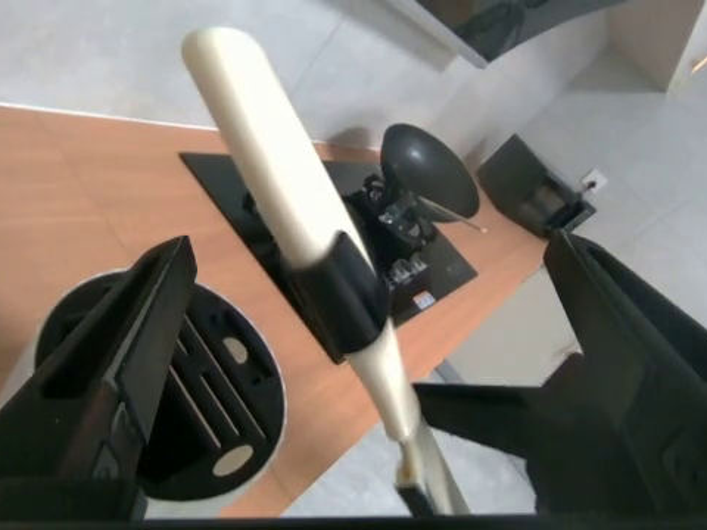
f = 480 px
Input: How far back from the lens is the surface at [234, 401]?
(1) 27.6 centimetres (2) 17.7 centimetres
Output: 1
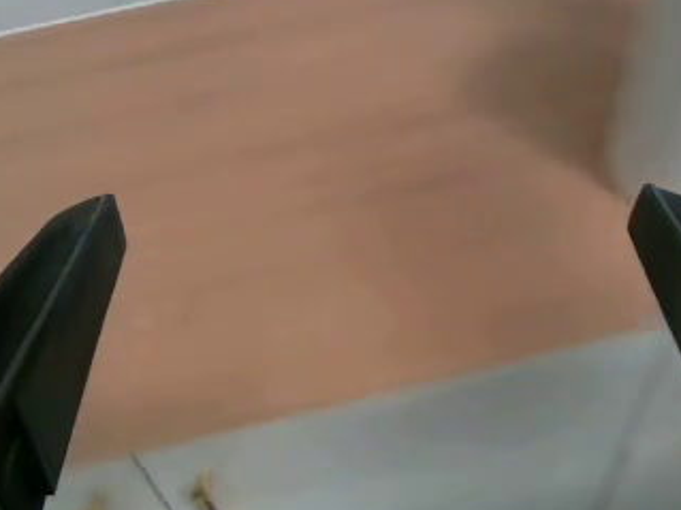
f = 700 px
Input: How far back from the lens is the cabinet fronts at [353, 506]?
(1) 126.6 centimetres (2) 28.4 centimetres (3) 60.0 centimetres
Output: 3
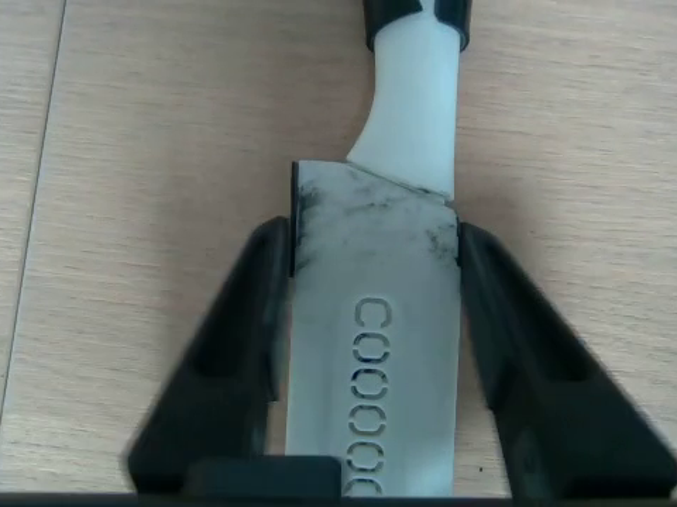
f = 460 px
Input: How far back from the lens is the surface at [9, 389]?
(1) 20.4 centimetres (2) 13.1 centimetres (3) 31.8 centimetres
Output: 2
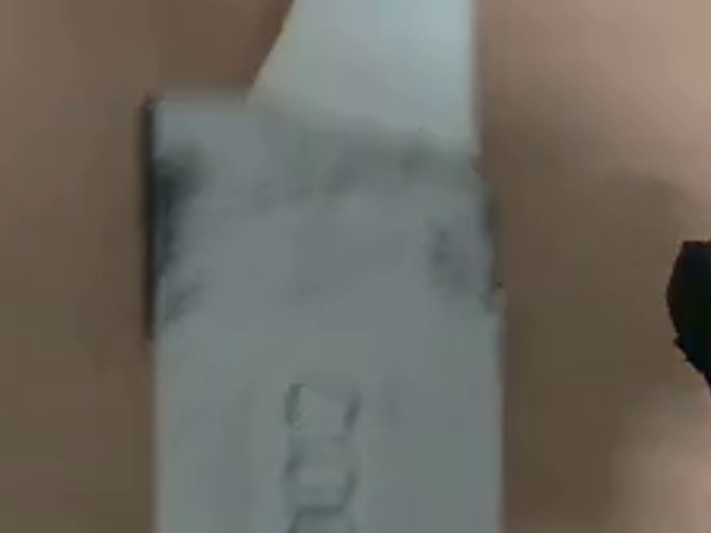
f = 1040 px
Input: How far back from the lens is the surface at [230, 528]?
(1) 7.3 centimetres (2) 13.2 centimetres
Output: 2
